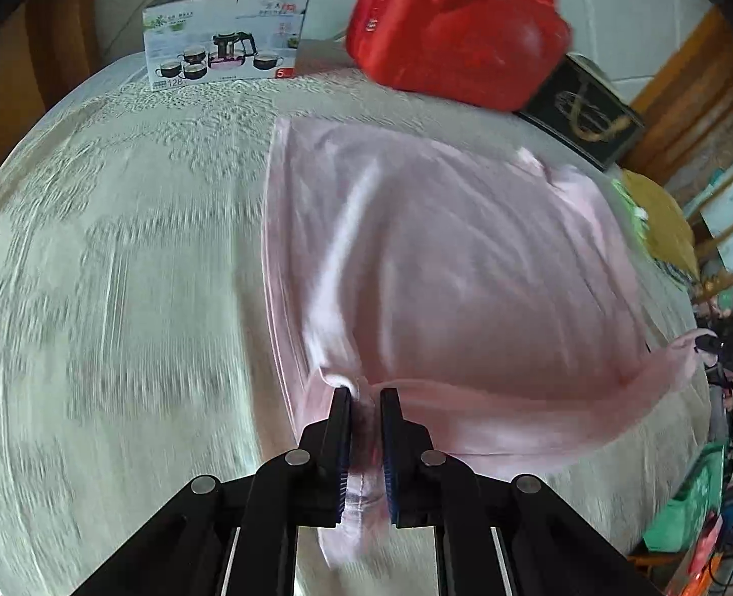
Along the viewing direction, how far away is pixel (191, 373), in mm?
I'd say 167 millimetres.
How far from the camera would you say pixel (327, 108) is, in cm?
I'd estimate 29.9 centimetres.
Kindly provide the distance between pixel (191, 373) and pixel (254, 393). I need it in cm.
About 4.2 centimetres, straight-line.
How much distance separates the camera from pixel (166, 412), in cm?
Approximately 15.3 centimetres.
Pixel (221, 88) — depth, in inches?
Roughly 11.0 inches from the viewpoint.
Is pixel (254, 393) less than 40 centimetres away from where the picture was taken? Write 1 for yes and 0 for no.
1
